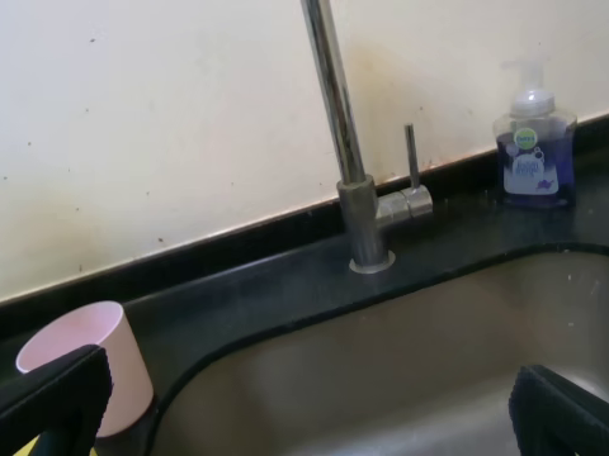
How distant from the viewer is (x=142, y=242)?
1.612ft

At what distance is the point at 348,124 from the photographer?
0.38 m

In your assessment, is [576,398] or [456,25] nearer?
[576,398]

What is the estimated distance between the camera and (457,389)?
426 mm

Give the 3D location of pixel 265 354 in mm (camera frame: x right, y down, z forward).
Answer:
(-35, 115, 378)

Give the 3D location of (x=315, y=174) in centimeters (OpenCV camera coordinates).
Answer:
(1.3, -6.3, 48.9)

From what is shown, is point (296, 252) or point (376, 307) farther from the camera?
point (296, 252)

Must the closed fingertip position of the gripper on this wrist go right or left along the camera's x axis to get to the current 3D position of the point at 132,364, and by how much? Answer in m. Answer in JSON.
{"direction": "left", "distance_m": 0.133}

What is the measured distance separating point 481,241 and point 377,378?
17.3cm

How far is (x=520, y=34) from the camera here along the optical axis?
475mm

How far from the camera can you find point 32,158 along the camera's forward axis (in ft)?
1.46

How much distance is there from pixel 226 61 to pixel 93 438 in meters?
0.41

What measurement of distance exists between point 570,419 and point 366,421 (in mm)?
381

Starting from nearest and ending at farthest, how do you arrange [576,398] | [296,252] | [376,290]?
[576,398] → [376,290] → [296,252]

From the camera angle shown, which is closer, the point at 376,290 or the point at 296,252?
the point at 376,290

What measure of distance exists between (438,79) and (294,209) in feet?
0.74

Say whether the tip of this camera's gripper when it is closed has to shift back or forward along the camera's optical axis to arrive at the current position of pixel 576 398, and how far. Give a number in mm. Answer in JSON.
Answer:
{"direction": "back", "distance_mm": 24}

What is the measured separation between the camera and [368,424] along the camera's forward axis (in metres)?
0.42

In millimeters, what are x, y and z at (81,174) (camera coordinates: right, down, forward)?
(-244, -59, 457)

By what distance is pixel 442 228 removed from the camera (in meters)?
0.46

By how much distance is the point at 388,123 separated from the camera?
19.18 inches

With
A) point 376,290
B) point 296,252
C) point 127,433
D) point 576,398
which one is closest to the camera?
point 576,398

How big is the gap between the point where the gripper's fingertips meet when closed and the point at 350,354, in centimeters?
30.9

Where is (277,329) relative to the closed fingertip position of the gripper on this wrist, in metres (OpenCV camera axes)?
(-0.026, 0.061, 0.278)

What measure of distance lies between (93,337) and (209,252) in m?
0.17

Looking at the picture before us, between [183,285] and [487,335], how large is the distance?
0.34 m

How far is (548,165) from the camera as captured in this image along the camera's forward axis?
0.44 m
